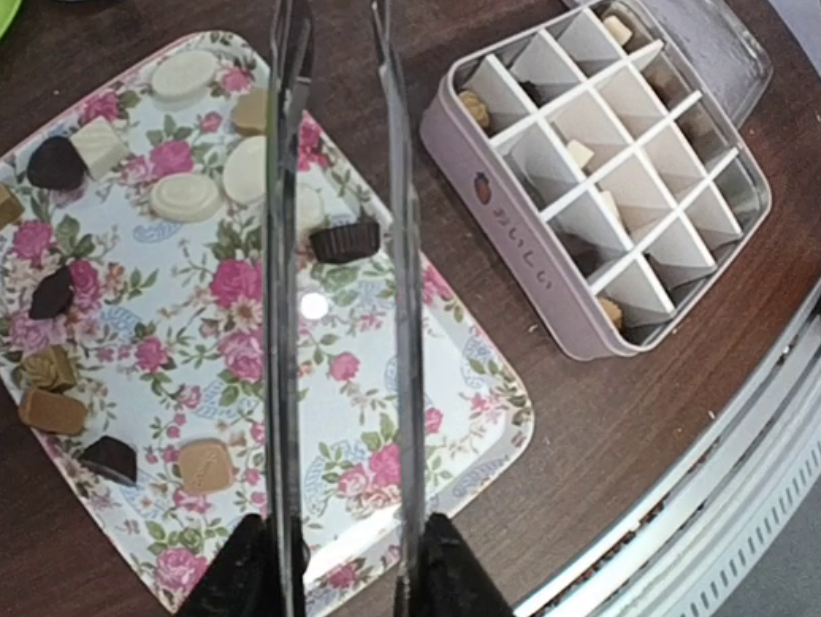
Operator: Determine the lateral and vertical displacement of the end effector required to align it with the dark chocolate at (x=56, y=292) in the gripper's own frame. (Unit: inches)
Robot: left by 5.8 in; down by 1.2 in
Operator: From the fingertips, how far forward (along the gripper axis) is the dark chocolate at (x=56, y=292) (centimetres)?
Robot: approx. 15.4 cm
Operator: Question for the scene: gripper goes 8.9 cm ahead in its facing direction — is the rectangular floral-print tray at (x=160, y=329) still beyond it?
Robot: yes
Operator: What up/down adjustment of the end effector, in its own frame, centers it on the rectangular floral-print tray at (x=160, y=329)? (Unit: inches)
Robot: down by 2.1 in
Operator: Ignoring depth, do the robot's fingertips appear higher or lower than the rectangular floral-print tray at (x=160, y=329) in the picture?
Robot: lower
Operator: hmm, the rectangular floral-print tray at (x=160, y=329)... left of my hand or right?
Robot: left
